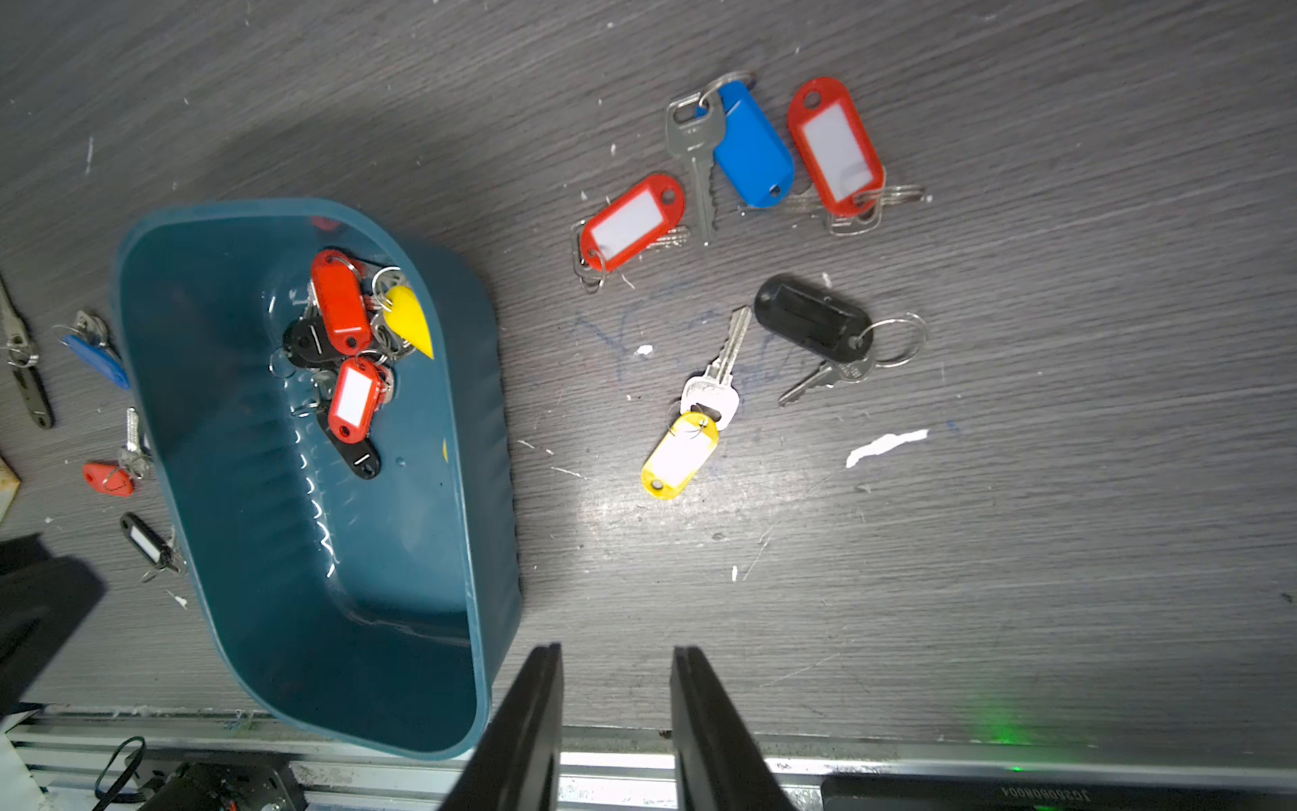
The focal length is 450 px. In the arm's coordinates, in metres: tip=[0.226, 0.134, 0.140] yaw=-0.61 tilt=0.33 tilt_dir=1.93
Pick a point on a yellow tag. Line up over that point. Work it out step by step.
Yellow tag: pixel (686, 446)
Where the gripper would land: (707, 447)
Offset right in the image ≈ -0.009 m
Offset up in the image ≈ 0.000 m
Image right, in the arm's axes = (cos(yaw), sin(yaw)) = (cos(-0.61), sin(-0.61)) = (0.820, -0.573)
Image up, in the arm's axes = (-sin(yaw), cos(yaw)) = (0.573, 0.820)
Move = offset right × image right + offset up × image up = -0.009 × (0.820, -0.573) + 0.000 × (0.573, 0.820) = (-0.007, 0.005) m
Goal = tip + move = (0.226, 0.134) + (-0.007, 0.005) = (0.219, 0.139) m
Distance to move = √((-0.007)² + 0.005²) = 0.009 m
Lined up before moving (within 0.02 m)? 0.009 < 0.02, so yes
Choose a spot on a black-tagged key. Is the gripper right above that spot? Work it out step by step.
Black-tagged key: pixel (799, 311)
Where the gripper would land: (707, 447)
Offset right in the image ≈ 0.035 m
Offset up in the image ≈ 0.060 m
Image right, in the arm's axes = (cos(yaw), sin(yaw)) = (cos(-0.61), sin(-0.61)) = (0.820, -0.573)
Image up, in the arm's axes = (-sin(yaw), cos(yaw)) = (0.573, 0.820)
Move = offset right × image right + offset up × image up = 0.035 × (0.820, -0.573) + 0.060 × (0.573, 0.820) = (0.063, 0.029) m
Goal = tip + move = (0.226, 0.134) + (0.063, 0.029) = (0.289, 0.163) m
Distance to move = √(0.063² + 0.029²) = 0.069 m
Lined up (within 0.02 m)? 0.069 ≥ 0.02, so no
